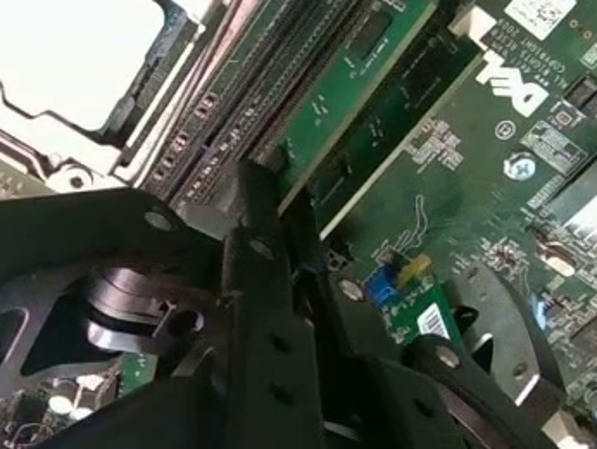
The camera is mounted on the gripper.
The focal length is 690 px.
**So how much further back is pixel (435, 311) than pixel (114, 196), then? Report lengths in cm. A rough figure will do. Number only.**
6

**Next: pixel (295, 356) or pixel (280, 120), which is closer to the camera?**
pixel (295, 356)

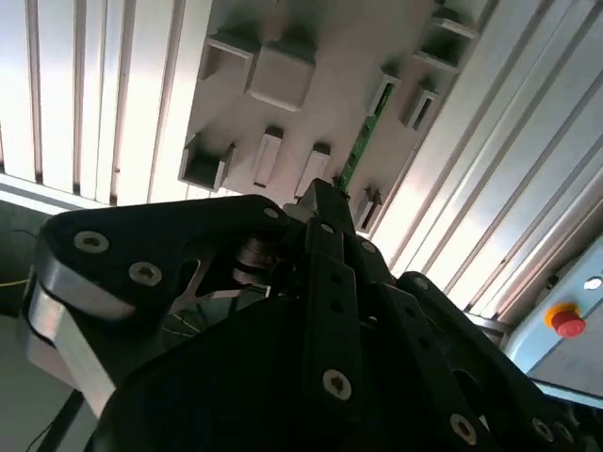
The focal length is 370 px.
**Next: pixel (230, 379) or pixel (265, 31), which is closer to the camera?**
pixel (230, 379)

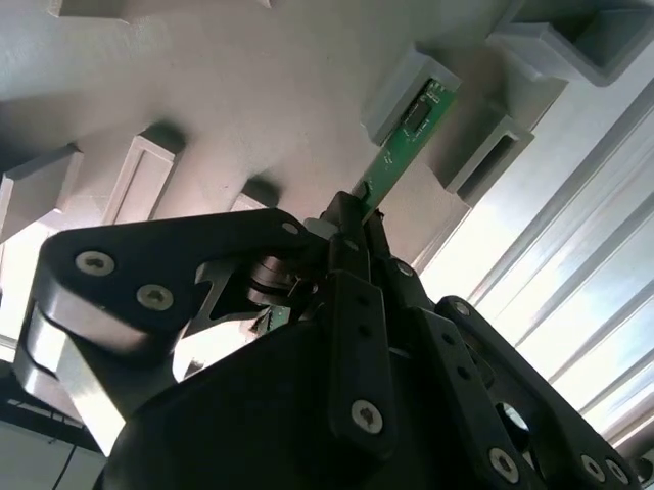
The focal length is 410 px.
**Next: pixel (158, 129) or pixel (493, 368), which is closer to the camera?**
pixel (493, 368)

